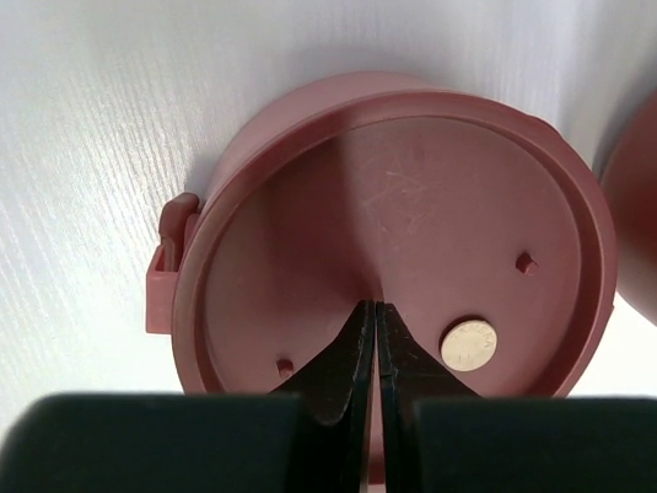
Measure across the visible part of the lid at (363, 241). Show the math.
Real size ≈ 13.2 cm
Opposite edges: (193, 239), (613, 245)
Size in the image = √((613 - 193)² + (245 - 239)²) = 420 px
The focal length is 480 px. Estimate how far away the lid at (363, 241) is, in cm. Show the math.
Depth = focal length · real size / size in the image = 480 · 13.2 / 420 = 15.1 cm
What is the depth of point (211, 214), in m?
0.123
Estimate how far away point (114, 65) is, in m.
0.163
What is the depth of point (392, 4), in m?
0.176
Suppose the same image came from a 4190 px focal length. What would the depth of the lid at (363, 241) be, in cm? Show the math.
Depth = focal length · real size / size in the image = 4190 · 13.2 / 420 = 131.7 cm
